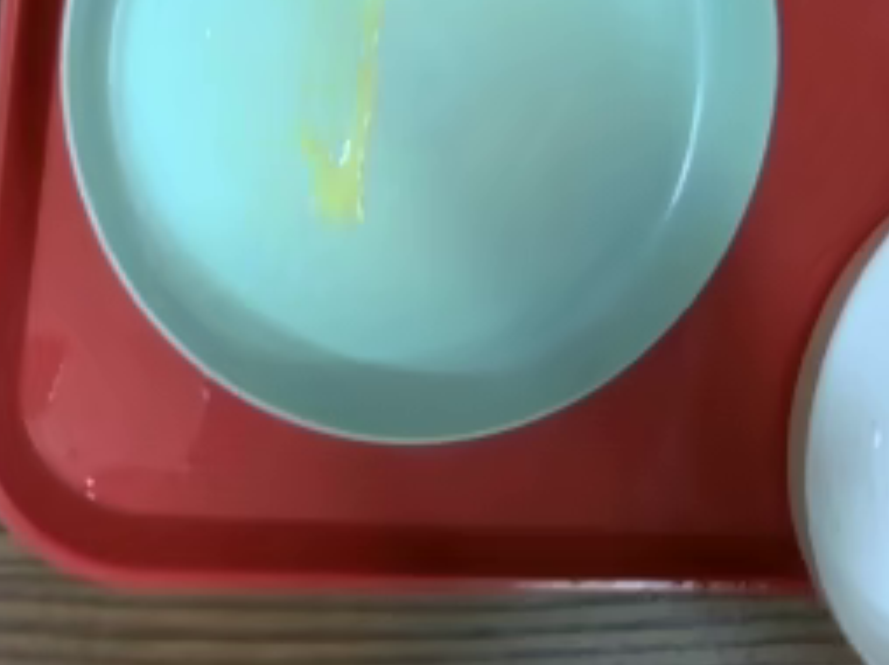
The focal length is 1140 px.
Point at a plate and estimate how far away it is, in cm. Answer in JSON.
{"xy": [421, 15], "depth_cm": 29.0}
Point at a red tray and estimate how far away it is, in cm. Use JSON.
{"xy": [159, 488], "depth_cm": 29.9}
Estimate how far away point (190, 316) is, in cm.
27.9
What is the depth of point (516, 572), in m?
0.326
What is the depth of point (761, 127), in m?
0.306
